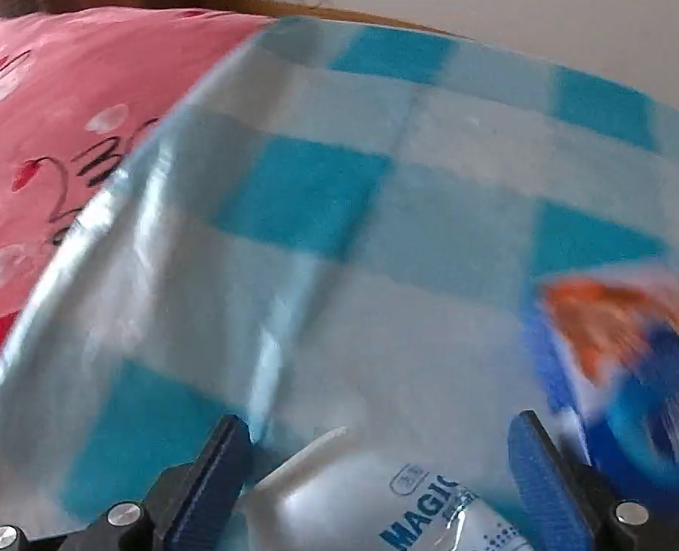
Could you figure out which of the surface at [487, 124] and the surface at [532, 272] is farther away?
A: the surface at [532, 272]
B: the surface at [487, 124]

B

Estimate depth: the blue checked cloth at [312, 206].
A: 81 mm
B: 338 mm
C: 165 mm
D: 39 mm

C

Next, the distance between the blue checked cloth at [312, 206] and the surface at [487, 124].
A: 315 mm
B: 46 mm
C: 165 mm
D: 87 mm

D

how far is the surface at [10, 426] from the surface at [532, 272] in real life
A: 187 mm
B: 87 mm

A

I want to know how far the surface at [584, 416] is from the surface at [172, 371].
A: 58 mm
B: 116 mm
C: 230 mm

B

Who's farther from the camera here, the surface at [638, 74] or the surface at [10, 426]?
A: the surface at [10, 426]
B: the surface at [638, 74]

B

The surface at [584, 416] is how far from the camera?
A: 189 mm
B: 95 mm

B

